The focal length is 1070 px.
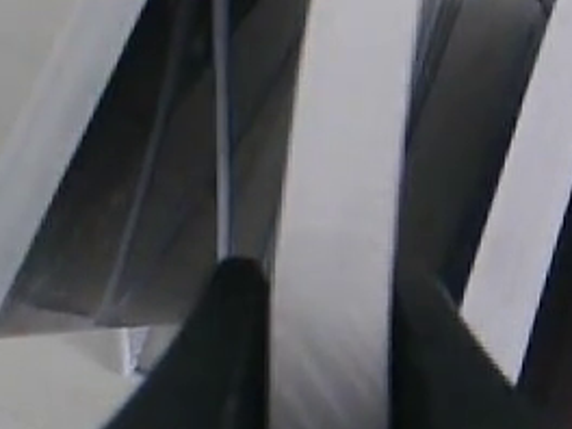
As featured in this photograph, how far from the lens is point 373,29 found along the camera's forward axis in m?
0.090

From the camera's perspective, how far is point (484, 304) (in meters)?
0.166

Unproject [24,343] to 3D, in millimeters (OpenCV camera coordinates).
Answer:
(-89, 43, 381)

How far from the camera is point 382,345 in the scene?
0.092m

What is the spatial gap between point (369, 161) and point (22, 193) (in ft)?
0.287

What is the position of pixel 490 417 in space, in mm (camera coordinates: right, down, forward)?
(16, 16, 87)

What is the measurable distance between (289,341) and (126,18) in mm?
88

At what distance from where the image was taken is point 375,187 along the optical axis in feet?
0.298

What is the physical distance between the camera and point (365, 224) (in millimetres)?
91

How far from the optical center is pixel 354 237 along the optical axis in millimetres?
92

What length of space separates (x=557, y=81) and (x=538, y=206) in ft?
0.067

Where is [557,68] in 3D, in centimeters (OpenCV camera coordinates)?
(4.4, -2.3, 16.8)

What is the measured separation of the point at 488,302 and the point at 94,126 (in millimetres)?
67

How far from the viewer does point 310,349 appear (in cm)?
9.2

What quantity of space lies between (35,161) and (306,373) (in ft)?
0.282

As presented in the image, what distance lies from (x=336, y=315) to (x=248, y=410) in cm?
1.1

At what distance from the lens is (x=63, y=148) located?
0.165m

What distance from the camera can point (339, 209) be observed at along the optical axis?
0.091 metres
